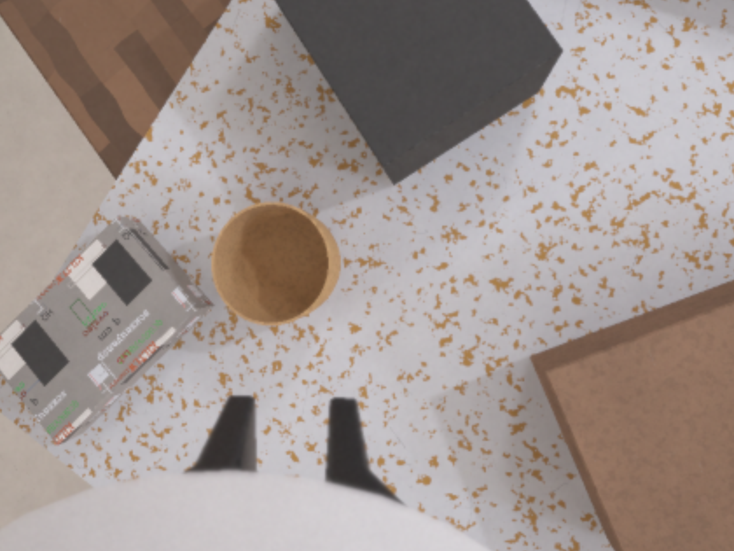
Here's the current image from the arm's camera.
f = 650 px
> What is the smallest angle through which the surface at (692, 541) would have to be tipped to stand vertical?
90°
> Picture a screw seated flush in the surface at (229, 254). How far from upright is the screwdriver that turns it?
88°
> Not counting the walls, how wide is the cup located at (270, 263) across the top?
5 cm
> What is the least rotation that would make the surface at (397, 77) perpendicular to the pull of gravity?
0°
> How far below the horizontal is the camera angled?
84°
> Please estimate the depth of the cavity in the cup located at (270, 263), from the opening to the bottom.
4 cm
